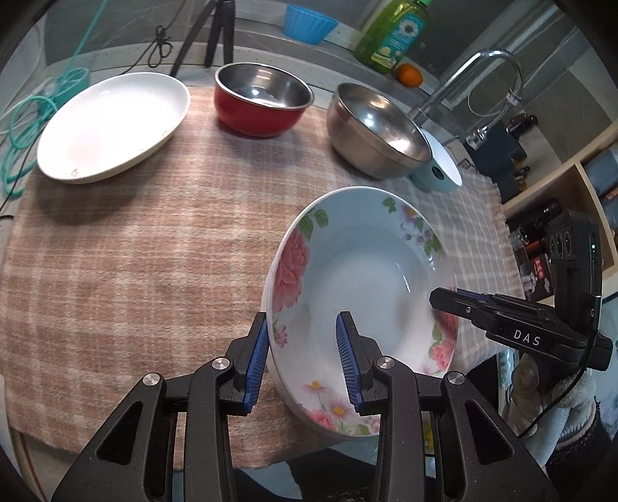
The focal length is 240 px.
Seen from the camera, pixel (383, 388) lies at a depth of 7.0 cm.
As for pixel (124, 128) and pixel (113, 306), the farther away is pixel (124, 128).
Of pixel (342, 148) and pixel (438, 338), the lower depth value goes to pixel (438, 338).
In the real scene, pixel (461, 189) and pixel (383, 388) are separated by 53.4 cm, point to point.
